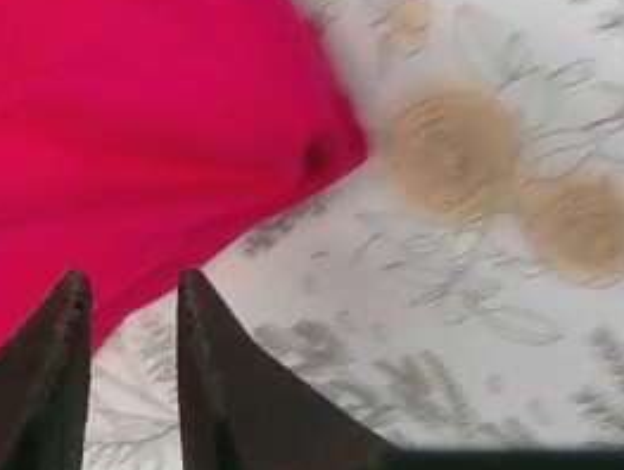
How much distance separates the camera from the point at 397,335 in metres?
0.284

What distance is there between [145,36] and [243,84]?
4.3 cm

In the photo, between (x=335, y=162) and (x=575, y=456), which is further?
(x=335, y=162)

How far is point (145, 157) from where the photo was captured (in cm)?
26.2

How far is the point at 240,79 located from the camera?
0.774ft

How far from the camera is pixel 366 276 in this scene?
0.936 ft

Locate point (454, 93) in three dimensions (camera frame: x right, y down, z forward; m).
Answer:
(0.040, -0.041, 0.277)

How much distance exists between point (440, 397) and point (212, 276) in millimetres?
77

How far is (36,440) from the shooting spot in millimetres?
81

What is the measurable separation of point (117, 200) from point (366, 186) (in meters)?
0.074

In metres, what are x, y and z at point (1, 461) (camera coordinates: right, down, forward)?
(-0.025, 0.018, 0.073)

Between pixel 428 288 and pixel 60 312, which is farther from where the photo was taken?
pixel 428 288

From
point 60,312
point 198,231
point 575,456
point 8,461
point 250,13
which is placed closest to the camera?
point 575,456

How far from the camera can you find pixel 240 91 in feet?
0.775

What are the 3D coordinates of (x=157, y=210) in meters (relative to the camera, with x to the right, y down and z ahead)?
(-0.044, -0.007, 0.265)

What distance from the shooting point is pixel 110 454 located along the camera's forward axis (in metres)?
0.310

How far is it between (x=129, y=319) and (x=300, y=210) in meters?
0.069

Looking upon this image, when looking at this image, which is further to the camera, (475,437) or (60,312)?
(475,437)

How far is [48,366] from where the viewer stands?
0.100 metres

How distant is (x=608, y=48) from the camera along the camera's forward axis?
0.266m

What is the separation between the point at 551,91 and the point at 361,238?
6.7 centimetres

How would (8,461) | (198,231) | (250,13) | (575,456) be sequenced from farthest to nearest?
(198,231)
(250,13)
(8,461)
(575,456)

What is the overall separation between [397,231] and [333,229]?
0.062 ft
